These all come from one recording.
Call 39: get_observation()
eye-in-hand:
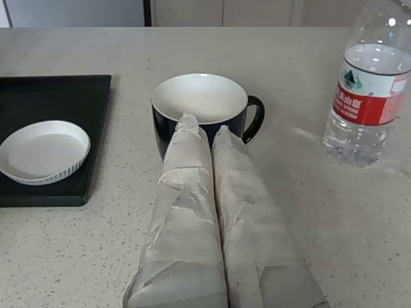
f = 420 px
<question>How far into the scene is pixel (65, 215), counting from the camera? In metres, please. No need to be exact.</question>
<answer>0.40</answer>
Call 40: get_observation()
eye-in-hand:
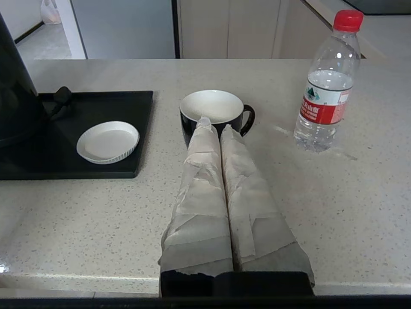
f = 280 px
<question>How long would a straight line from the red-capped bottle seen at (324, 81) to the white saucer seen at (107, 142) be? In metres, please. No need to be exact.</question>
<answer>0.35</answer>
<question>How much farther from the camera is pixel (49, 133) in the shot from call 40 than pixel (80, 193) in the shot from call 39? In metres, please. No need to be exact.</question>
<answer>0.07</answer>
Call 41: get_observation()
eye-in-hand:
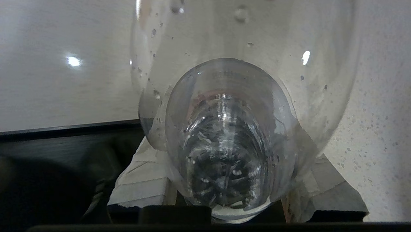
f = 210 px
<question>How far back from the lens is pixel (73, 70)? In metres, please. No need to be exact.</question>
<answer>0.24</answer>
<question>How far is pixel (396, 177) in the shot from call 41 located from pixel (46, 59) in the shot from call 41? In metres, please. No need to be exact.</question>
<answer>0.40</answer>
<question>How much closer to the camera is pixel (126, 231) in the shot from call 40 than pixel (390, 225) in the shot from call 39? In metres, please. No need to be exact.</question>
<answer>0.06</answer>
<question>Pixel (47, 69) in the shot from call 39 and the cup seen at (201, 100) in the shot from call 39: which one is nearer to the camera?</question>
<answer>cup seen at (201, 100) in the shot from call 39</answer>
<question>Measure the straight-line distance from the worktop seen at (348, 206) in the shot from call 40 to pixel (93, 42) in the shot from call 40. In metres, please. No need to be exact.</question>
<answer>1.73</answer>
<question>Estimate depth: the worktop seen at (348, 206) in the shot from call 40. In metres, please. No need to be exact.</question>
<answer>0.38</answer>
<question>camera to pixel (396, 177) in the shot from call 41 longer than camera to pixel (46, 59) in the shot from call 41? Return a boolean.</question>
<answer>False</answer>
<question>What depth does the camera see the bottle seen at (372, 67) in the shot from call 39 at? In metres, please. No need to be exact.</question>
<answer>0.40</answer>
